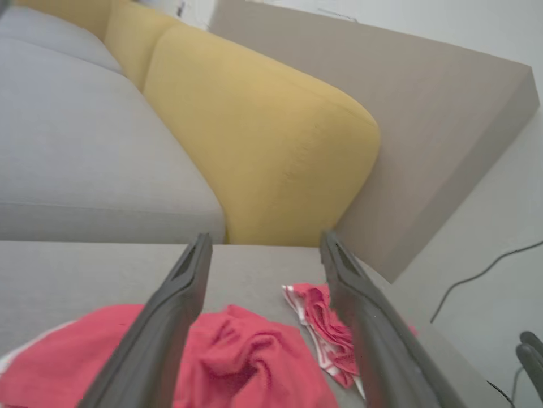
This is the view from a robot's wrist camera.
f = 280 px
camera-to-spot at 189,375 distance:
20cm
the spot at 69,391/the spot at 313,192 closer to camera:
The spot at 69,391
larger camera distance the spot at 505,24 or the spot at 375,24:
The spot at 375,24
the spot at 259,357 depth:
20cm
